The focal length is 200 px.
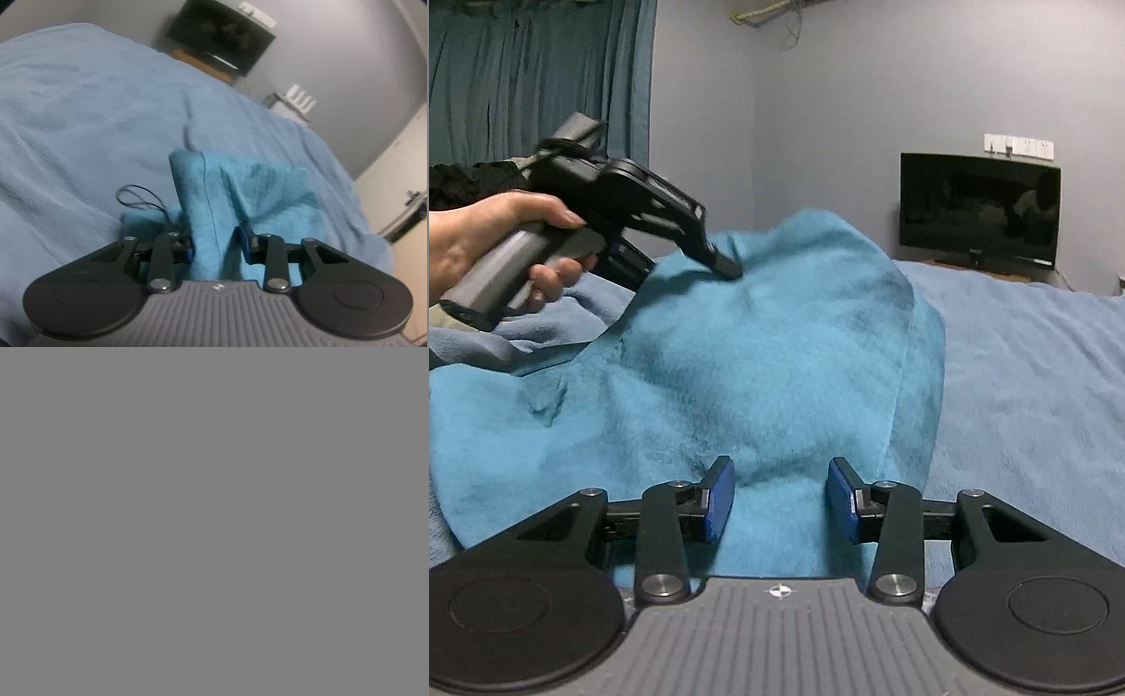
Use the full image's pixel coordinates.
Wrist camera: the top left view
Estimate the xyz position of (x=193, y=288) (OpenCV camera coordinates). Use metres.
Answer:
(-0.009, 0.038, 0.063)

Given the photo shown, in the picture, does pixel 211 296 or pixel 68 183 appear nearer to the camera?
pixel 211 296

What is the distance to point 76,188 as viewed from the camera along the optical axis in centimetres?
19.7

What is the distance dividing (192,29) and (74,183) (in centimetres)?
174.9

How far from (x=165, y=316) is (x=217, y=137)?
50.6cm

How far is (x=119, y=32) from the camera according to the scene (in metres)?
1.448

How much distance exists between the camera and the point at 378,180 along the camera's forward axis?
2166mm

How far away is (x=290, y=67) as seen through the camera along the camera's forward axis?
1681mm

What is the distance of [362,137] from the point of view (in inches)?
83.49

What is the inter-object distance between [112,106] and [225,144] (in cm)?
30.0

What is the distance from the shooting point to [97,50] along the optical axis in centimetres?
51.6

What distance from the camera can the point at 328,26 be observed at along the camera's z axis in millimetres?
1357

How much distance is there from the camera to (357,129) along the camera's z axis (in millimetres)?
2047

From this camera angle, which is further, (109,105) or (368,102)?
(368,102)

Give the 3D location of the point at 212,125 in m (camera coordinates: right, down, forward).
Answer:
(-0.018, -0.157, 0.569)

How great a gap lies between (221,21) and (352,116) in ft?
5.845

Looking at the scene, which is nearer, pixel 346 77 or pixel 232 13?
pixel 232 13
